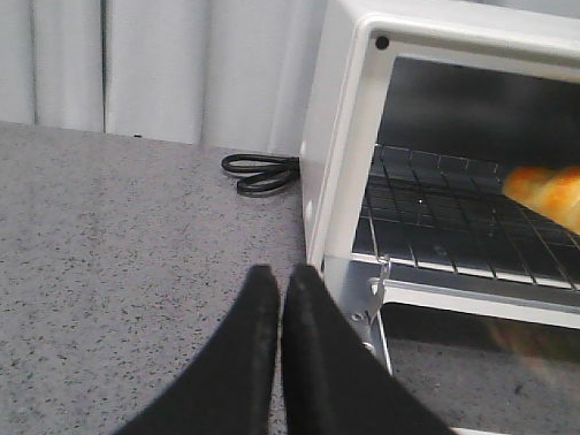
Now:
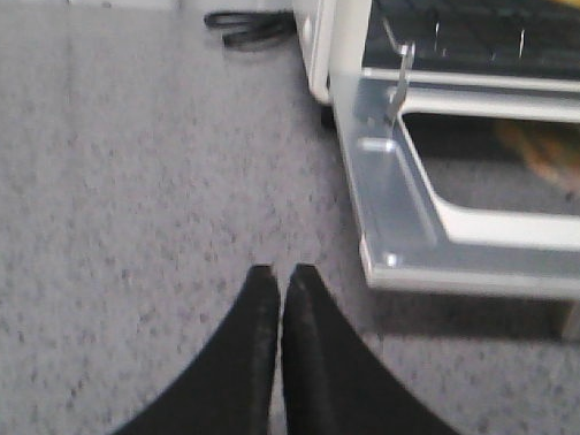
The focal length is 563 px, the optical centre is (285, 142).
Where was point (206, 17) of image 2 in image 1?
[224, 161]
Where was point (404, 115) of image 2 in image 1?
[383, 307]
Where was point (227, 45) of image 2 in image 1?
[239, 189]
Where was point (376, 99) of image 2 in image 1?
[360, 291]
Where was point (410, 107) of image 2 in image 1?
[389, 299]
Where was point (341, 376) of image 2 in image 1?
on the gripper
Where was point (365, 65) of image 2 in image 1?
[354, 251]
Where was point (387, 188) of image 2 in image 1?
hidden
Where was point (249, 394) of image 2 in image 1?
on the gripper
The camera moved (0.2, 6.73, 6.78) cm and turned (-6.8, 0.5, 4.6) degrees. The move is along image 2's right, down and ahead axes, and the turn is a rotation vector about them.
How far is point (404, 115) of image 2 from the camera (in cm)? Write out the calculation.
In image 1: (383, 307)
Lens distortion: small
Without the rotation = (383, 307) rotated by (6.8, -0.5, -4.6) degrees = (385, 229)
Disparity in y = 229 - 115 = 114 px
Pixels from centre = 229 - 142 = 87 px
Depth = (focal length * move down - pixels from centre * move ahead) / disparity = (563 * 6.73 - 87 * 6.78) / 114 = (3788.99 - 589.86) / 114 = 3199.13 / 114 = 28.1 cm
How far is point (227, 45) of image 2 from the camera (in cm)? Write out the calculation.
In image 1: (239, 189)
Lens distortion: small
Without the rotation = (239, 189) rotated by (6.8, -0.5, -4.6) degrees = (235, 126)
Disparity in y = 126 - 45 = 81 px
Pixels from centre = 126 - 142 = -16 px
Depth = (focal length * move down - pixels from centre * move ahead) / disparity = (563 * 6.73 - (-16) * 6.78) / 81 = (3788.99 - (-108.48)) / 81 = 3897.47 / 81 = 48.1 cm
